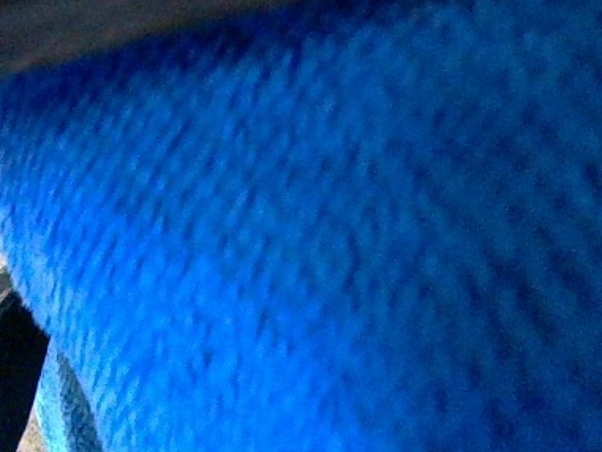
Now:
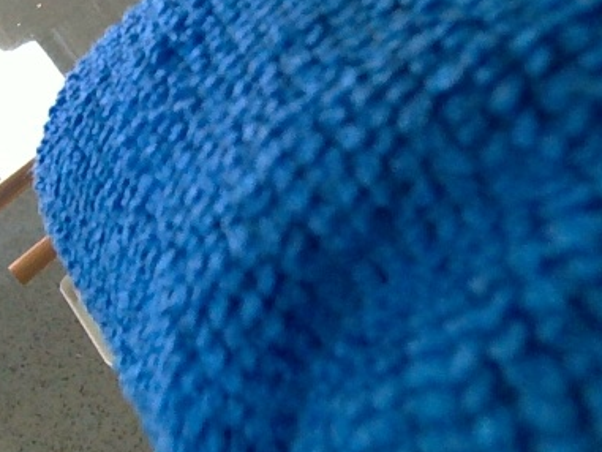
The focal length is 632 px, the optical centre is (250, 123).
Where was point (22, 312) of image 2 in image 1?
hidden
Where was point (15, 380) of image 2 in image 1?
hidden
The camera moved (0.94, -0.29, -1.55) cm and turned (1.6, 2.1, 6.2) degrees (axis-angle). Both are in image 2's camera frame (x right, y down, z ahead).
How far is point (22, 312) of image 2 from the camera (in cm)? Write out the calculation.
Match in image 1: hidden, so can't triangulate
Estimated depth ~ 51.1 cm
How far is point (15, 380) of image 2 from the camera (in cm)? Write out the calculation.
Match in image 1: hidden, so can't triangulate
Estimated depth ~ 46.5 cm
